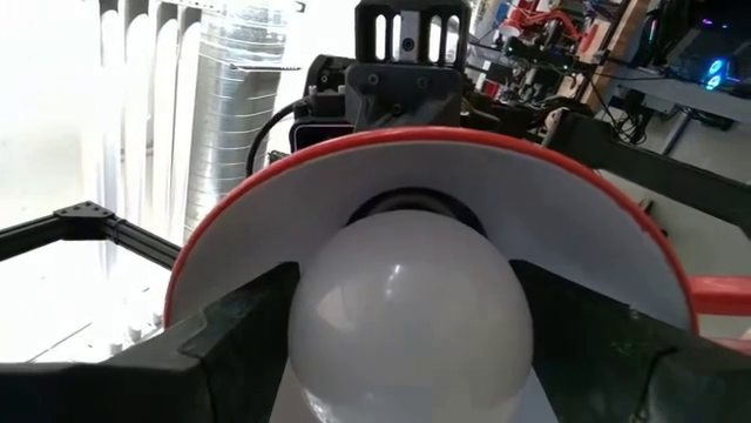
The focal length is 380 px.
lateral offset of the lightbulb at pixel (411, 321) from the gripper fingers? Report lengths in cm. left 0.4 centimeters
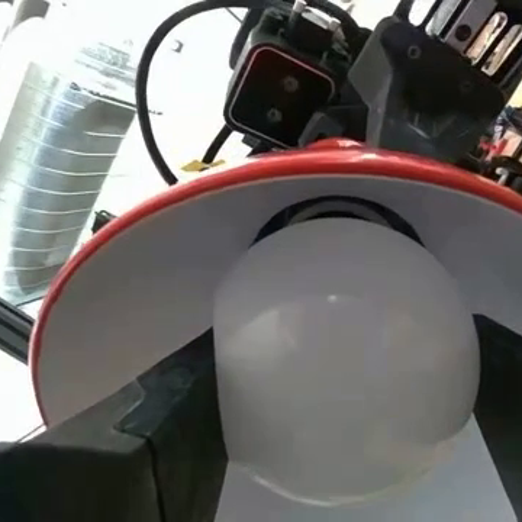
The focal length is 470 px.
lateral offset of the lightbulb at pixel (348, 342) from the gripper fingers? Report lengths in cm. left 0.5 centimeters
